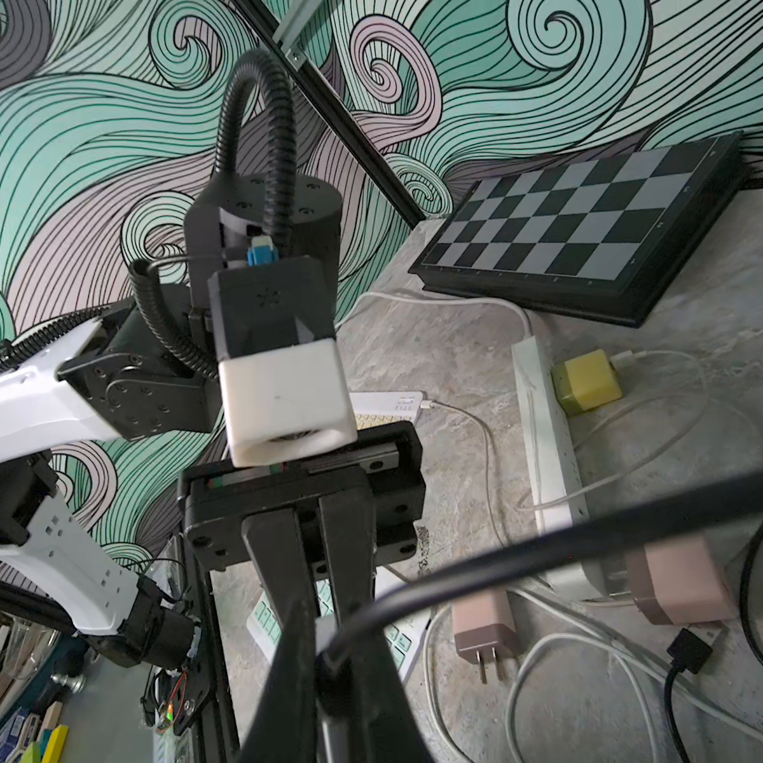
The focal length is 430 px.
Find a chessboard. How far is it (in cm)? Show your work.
Location: (575, 240)
Endpoints: (420, 277), (709, 225)
Span in pixels = sqrt((709 - 420)^2 + (277 - 225)^2) = 294 px
Real span ≈ 33.5 cm
Depth = focal length * real span / span in pixels = 430 * 33.5 / 294 = 49.0 cm
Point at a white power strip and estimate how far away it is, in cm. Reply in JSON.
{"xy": [541, 430], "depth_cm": 35.2}
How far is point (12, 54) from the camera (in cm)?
62.3
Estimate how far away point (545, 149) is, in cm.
55.6
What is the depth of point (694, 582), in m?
0.243
